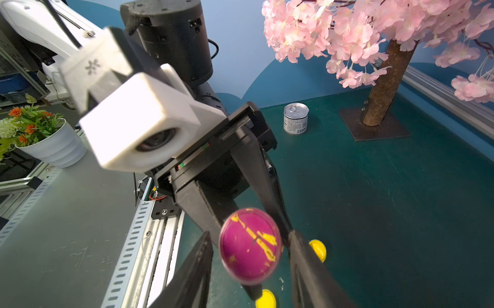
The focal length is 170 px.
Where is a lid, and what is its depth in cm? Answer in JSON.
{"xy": [296, 110], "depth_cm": 53.6}
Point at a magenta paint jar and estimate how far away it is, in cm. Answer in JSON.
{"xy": [251, 244], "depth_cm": 9.0}
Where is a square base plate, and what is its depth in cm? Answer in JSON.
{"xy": [390, 130], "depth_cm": 49.9}
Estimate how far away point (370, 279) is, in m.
0.290
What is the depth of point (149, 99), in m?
0.063
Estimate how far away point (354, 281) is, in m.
0.291
